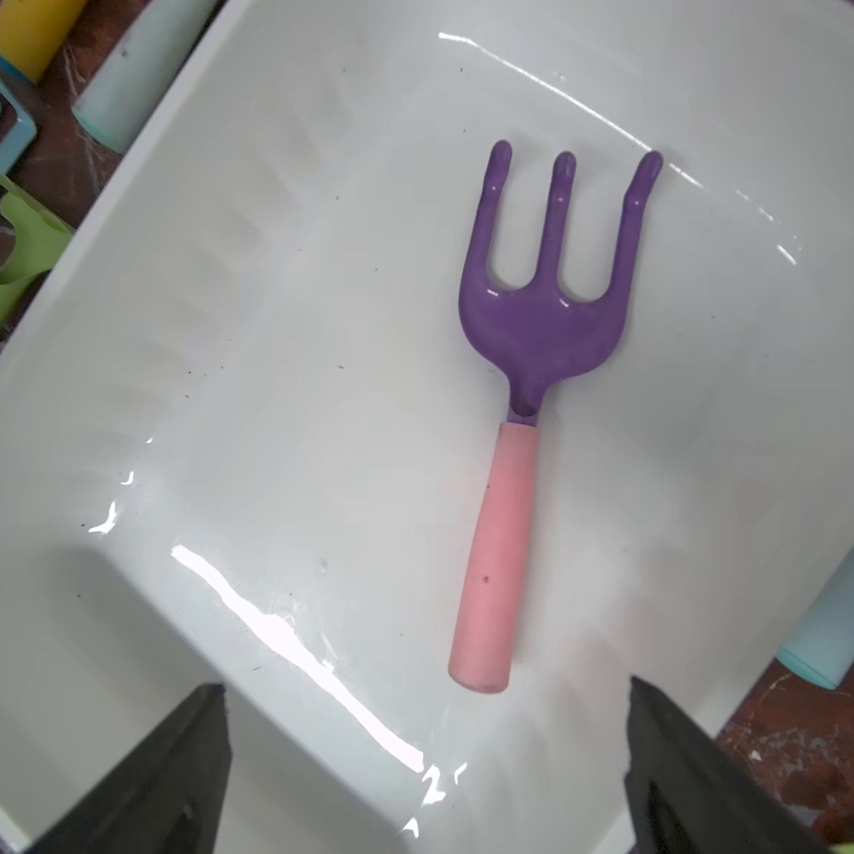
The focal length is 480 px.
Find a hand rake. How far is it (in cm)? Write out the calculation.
Position in the image: (502, 531)
Endpoints: (453, 678), (575, 163)
Size in pixels = √((575 - 453)² + (678 - 163)²) = 529 px
Actual size ≈ 20.8 cm
Depth = focal length × actual size / size in pixels = 480 × 20.8 / 529 = 18.9 cm
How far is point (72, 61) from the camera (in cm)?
25.5
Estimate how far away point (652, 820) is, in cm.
8.3
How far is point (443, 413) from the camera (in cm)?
21.7
